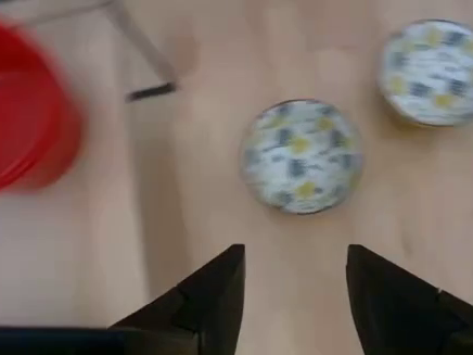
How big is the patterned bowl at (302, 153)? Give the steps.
Physical size ≈ 12.2 cm
Edge pixels: (242, 156), (361, 156)
Apparent size = 361 − 242 = 119 px
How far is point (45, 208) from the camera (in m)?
0.268
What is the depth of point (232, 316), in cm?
8.3
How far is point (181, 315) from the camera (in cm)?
6.2
